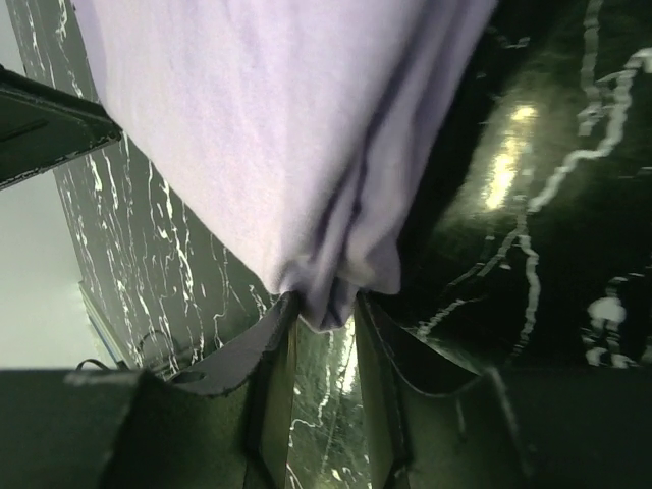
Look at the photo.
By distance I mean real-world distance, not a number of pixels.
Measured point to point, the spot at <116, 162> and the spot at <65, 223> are 418 mm apart.
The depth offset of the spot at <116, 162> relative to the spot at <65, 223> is -325 mm.
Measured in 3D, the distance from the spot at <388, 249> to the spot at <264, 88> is 62 mm.
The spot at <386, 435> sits 71 mm from the camera.
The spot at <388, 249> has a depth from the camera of 125 mm.
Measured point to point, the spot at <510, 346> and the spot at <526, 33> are 79 mm apart.
